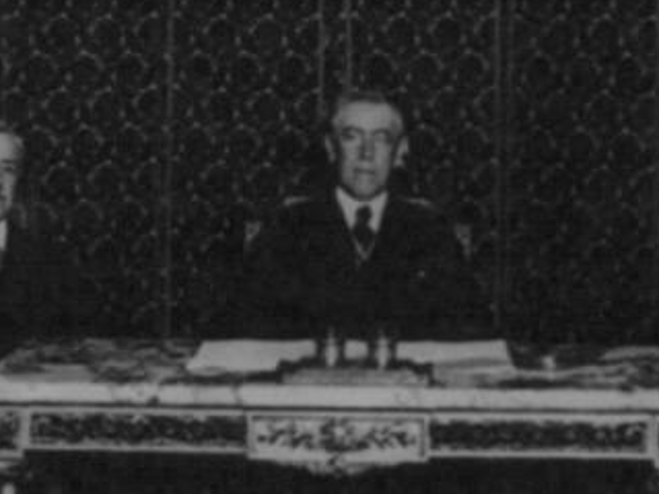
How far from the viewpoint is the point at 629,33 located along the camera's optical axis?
194 inches

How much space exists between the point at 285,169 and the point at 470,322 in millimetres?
650

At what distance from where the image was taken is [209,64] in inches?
197

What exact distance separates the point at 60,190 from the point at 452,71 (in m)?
0.94

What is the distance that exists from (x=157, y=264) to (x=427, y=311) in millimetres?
736

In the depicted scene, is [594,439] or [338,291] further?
[338,291]

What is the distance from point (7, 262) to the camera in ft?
15.0

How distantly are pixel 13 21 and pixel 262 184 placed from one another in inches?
26.8

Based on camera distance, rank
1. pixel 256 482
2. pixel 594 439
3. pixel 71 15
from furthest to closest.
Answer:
pixel 71 15
pixel 256 482
pixel 594 439

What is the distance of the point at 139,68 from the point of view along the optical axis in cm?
500

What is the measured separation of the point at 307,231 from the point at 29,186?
0.74 meters

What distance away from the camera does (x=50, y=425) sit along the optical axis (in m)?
3.55

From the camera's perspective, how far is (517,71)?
195 inches

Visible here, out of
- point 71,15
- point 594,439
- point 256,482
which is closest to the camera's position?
point 594,439

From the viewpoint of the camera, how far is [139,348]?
4.02m

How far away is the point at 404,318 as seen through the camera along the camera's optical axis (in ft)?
15.1

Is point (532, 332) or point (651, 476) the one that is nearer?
point (651, 476)

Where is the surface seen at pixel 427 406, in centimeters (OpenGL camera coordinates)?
(16, -26, -346)

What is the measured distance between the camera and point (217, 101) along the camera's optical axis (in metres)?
4.99

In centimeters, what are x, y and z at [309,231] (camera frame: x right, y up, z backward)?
(-4, 3, -464)

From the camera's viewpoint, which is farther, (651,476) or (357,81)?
(357,81)

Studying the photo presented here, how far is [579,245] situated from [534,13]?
1.80 feet

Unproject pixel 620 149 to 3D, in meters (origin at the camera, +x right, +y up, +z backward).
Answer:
(0.67, 0.23, -4.94)
